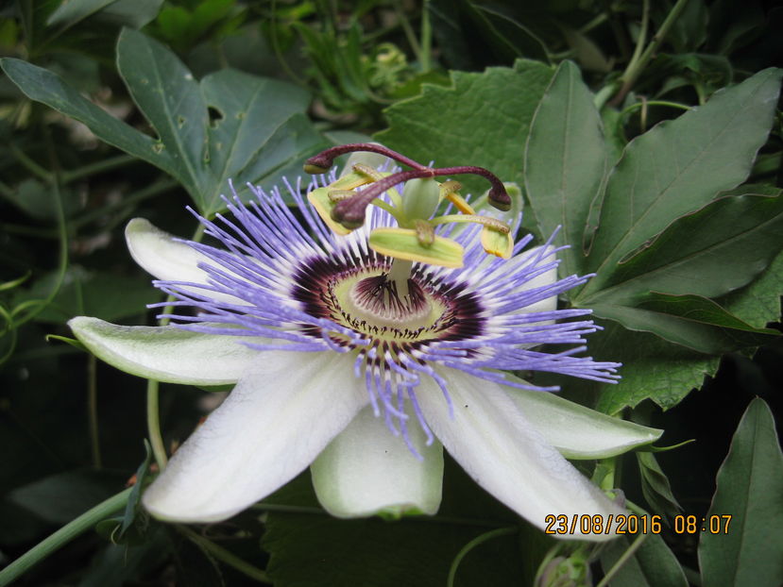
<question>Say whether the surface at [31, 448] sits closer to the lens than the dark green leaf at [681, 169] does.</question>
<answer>No</answer>
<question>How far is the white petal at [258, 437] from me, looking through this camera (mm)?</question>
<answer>I'd say 134 millimeters.</answer>
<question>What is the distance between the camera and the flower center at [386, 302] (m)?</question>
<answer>0.161 meters.</answer>
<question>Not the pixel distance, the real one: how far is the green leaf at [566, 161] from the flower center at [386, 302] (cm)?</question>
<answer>Close to 3.7 centimeters.</answer>
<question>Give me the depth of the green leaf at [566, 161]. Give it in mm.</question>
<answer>About 169 millimeters from the camera.</answer>
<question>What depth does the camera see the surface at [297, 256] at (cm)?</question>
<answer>16.9 centimeters from the camera.</answer>
